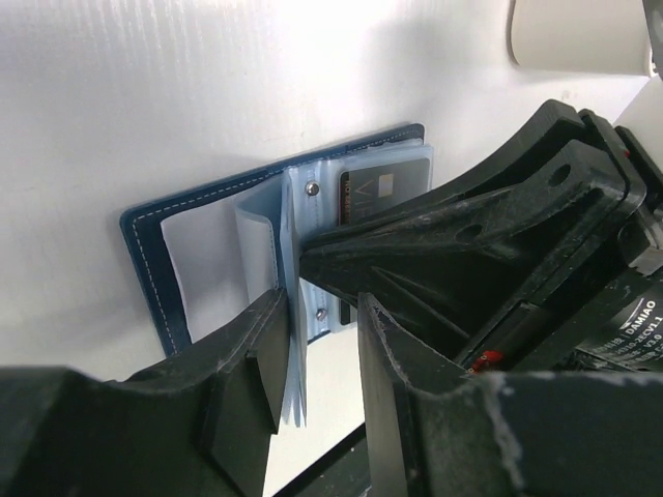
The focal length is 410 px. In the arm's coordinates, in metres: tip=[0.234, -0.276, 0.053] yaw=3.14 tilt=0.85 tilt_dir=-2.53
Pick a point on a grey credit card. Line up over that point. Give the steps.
Grey credit card: pixel (371, 191)
Spot straight below the gripper: (266, 262)
Gap right in the picture ≈ 0.057 m
Gap up in the picture ≈ 0.022 m
Picture right, in the arm's axes = (cos(yaw), sin(yaw)) = (cos(3.14), sin(3.14)) = (-1.000, 0.002)
Picture up, in the arm's axes = (-sin(yaw), cos(yaw)) = (-0.002, -1.000)
Move = gap right × picture right + gap up × picture up = 0.057 × (-1.000, 0.002) + 0.022 × (-0.002, -1.000) = (-0.057, -0.022) m
New position = tip + move = (0.234, -0.276) + (-0.057, -0.022) = (0.177, -0.298) m
Distance to move = √((-0.057)² + (-0.022)²) = 0.061 m
Lined up to begin with (within 0.02 m)? 0.061 ≥ 0.02, so no
